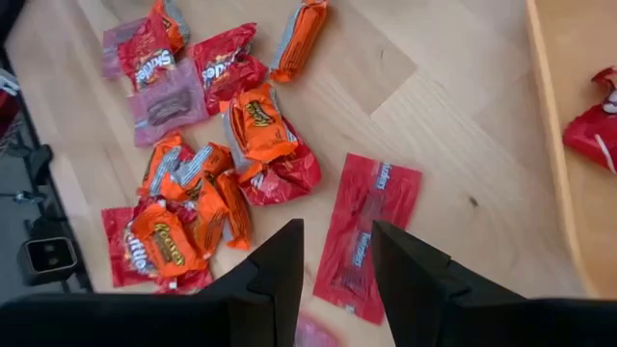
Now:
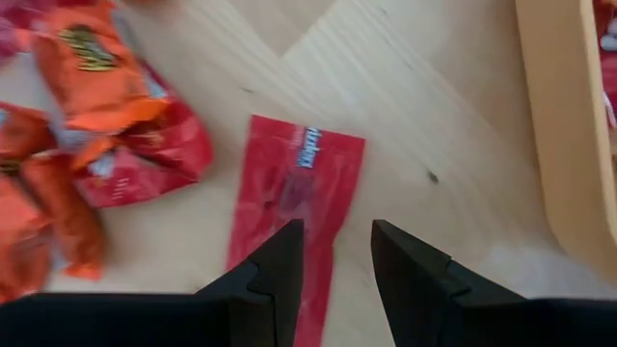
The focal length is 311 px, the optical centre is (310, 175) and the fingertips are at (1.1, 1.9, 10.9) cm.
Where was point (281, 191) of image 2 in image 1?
[363, 204]
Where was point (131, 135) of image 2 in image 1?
[275, 163]
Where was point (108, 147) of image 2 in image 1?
[261, 170]
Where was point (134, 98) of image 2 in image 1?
[279, 142]
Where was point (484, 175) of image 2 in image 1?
[515, 202]
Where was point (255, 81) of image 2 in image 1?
[351, 131]
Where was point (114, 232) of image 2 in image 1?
[257, 222]
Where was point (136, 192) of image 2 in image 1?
[274, 197]
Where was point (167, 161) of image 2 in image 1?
[293, 180]
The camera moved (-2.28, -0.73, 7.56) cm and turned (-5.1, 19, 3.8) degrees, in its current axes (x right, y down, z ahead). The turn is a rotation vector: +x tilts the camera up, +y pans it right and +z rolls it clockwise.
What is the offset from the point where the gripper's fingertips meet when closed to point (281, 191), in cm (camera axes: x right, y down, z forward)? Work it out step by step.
Same point in image 1: (363, 204)
Lens distortion: small
Corrected for the turn = (363, 204) rotated by (5.1, -19, -3.8) degrees = (260, 176)
Disparity in x = 260 - 281 = -21 px
Pixels from centre = 260 - 310 = -50 px
Depth = (focal length · move right - pixels from centre · move ahead) / disparity = (311 · (-2.28) - (-50) · 7.56) / (-21) = (-709.08 - (-378)) / (-21) = -331.08 / (-21) = 15.8 cm
Right of the camera = (x - centre x) · depth / focal length = (281 - 310) · 15.8 / 311 = -1.5 cm
Down from the camera = (y - centre y) · depth / focal length = (191 - 175) · 15.8 / 311 = 0.8 cm
Offset = (right, down, depth) - fingertips = (-1.5, 0.8, 15.8) - (1.1, 1.9, 10.9) = (-2.6, -1.1, 4.9) cm
Between the fingers? no
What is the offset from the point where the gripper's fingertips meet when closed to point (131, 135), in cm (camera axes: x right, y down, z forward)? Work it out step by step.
Same point in image 1: (275, 163)
Lens distortion: small
Corrected for the turn = (275, 163) rotated by (5.1, -19, -3.8) degrees = (160, 139)
Disparity in x = 160 - 131 = 29 px
Pixels from centre = 160 - 310 = -150 px
Depth = (focal length · move right - pixels from centre · move ahead) / disparity = (311 · (-2.28) - (-150) · 7.56) / 29 = (-709.08 - (-1134)) / 29 = 424.92 / 29 = 14.7 cm
Right of the camera = (x - centre x) · depth / focal length = (131 - 310) · 14.7 / 311 = -8.5 cm
Down from the camera = (y - centre y) · depth / focal length = (135 - 175) · 14.7 / 311 = -1.9 cm
Offset = (right, down, depth) - fingertips = (-8.5, -1.9, 14.7) - (1.1, 1.9, 10.9) = (-9.6, -3.8, 3.8) cm
Between the fingers? no
